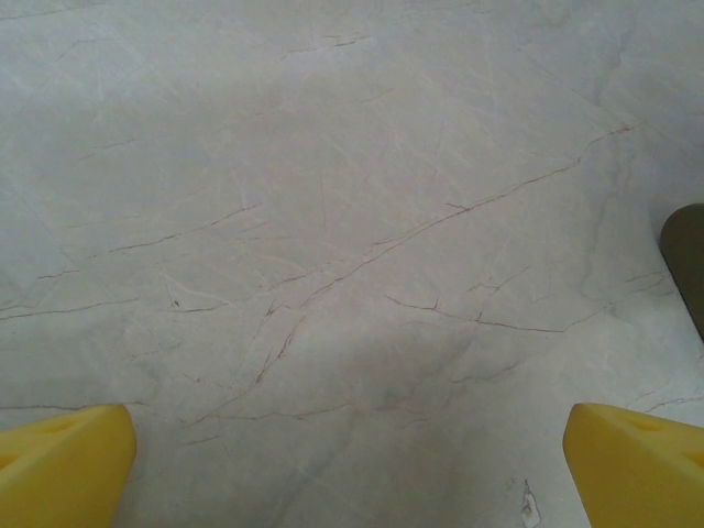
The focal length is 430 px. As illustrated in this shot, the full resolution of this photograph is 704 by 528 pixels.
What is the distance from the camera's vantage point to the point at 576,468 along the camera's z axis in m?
0.09

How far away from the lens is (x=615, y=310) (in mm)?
148

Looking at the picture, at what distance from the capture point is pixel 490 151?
6.40 inches

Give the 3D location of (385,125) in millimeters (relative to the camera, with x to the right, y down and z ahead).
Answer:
(14, -50, 155)

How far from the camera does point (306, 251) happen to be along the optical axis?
13.0 cm

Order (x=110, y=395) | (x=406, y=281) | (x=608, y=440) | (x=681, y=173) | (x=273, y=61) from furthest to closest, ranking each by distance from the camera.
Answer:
(x=681, y=173)
(x=273, y=61)
(x=406, y=281)
(x=110, y=395)
(x=608, y=440)

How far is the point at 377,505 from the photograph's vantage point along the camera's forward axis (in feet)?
0.36

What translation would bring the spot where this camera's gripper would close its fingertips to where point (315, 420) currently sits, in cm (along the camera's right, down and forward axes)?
(-0.9, 0.6, 2.0)

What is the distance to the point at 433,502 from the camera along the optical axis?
112 mm

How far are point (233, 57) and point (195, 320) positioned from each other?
95mm

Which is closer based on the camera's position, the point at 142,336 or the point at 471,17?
the point at 142,336

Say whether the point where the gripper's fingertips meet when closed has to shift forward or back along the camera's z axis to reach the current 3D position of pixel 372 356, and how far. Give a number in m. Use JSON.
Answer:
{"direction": "forward", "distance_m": 0.030}

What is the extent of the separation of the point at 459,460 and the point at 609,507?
0.142ft

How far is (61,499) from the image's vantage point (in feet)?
0.23

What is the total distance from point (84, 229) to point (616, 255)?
0.18 meters

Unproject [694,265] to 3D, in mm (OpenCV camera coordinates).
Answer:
(124, 0, 152)

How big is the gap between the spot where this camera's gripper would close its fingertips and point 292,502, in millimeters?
29

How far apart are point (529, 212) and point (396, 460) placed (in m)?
0.10

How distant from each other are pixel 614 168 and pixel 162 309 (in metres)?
0.18

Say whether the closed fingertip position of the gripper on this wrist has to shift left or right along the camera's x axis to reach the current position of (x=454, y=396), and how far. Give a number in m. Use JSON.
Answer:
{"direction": "right", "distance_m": 0.031}

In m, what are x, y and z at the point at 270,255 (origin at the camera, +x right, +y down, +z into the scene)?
(-0.022, -0.003, 0.127)

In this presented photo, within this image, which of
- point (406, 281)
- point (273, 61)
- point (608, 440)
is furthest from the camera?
point (273, 61)

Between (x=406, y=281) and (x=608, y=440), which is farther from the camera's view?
(x=406, y=281)

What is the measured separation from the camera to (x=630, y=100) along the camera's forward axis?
0.19 m

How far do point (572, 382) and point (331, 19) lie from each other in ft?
0.52

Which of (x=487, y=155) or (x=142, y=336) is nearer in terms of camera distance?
(x=142, y=336)

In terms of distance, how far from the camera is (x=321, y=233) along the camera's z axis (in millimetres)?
134
